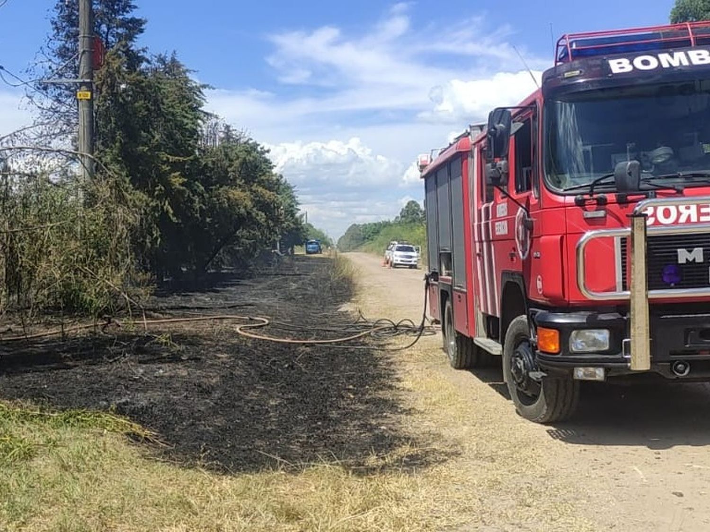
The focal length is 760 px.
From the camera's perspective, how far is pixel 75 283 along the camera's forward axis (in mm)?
9461

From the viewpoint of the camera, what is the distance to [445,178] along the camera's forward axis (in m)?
10.6

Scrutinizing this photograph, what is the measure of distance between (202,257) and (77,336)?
1854 cm

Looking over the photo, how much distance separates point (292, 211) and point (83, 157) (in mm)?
43942

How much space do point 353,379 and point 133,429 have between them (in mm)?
4015

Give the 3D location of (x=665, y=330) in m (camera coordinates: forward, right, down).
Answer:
(6.09, 2.47, 0.52)

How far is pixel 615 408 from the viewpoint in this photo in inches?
310

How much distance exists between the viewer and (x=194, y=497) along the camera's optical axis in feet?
16.4

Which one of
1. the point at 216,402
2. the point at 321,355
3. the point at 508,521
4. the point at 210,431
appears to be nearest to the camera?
the point at 508,521

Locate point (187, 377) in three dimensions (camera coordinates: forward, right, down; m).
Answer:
(9.83, -2.15, 1.43)

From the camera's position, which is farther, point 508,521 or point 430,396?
point 430,396

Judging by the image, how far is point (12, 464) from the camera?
18.5 ft

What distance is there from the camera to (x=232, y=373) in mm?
10352

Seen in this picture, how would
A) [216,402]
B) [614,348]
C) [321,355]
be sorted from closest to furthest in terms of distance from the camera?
[614,348]
[216,402]
[321,355]

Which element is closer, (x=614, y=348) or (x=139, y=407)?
(x=614, y=348)

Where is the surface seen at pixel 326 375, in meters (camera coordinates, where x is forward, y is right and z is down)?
(10.67, -0.40, 1.53)

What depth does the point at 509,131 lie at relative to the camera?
262 inches

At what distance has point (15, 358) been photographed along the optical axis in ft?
35.0

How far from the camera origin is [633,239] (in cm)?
584

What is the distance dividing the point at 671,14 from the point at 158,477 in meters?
26.2

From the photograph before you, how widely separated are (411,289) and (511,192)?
2101 cm

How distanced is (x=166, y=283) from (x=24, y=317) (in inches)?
736

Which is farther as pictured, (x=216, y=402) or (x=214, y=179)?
(x=214, y=179)
